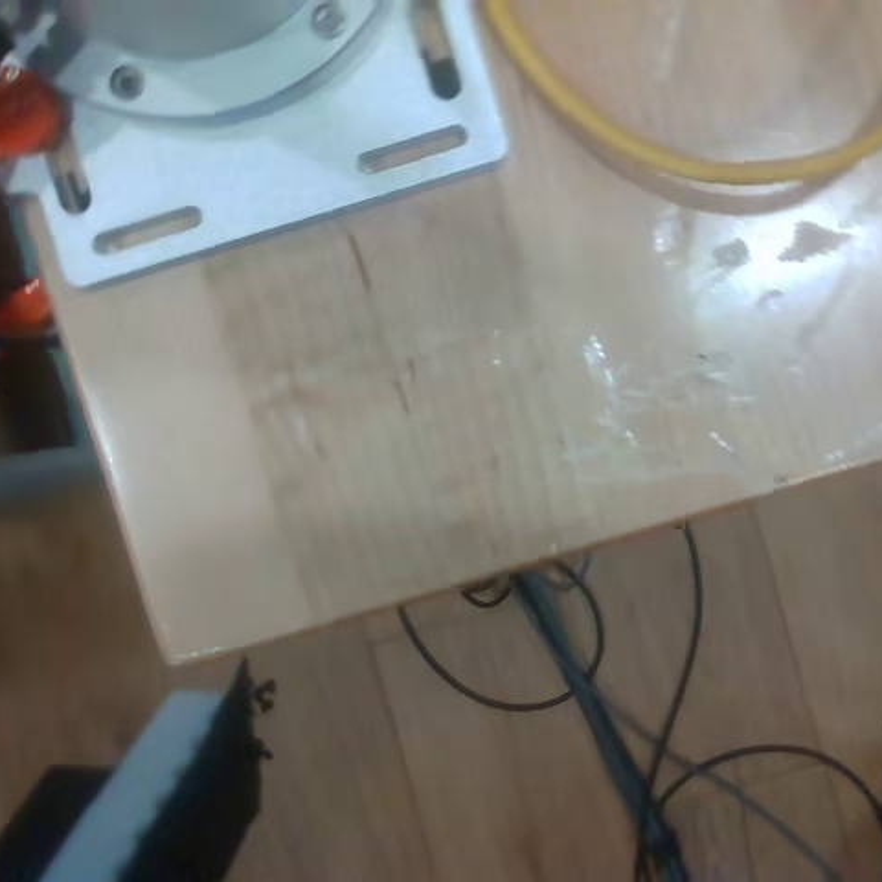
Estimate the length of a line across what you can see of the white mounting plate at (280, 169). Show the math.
Real size ≈ 12.5 cm
Edges: (44, 211), (486, 67)
Size in the image = sqrt((486 - 44)^2 + (211 - 67)^2) = 465 px
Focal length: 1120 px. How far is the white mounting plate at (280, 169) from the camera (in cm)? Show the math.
Depth = focal length * real size / size in the image = 1120 * 12.5 / 465 = 30.1 cm
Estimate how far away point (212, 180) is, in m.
0.303
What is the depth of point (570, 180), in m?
0.310
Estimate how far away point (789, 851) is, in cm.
110.4
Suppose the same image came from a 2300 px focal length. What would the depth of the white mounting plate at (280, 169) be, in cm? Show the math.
Depth = focal length * real size / size in the image = 2300 * 12.5 / 465 = 61.8 cm
